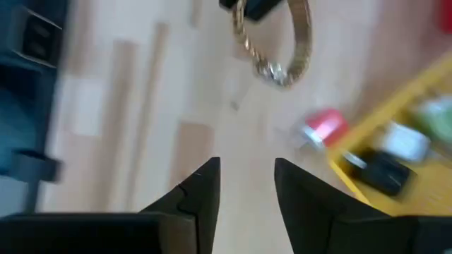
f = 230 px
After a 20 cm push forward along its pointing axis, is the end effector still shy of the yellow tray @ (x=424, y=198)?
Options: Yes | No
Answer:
No
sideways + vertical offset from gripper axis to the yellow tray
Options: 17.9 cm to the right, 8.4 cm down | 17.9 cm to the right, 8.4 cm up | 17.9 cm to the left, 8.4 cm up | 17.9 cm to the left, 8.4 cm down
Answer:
17.9 cm to the right, 8.4 cm down
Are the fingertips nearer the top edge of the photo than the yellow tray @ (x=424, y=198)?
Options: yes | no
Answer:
yes
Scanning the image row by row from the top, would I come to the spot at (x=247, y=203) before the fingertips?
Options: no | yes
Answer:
no
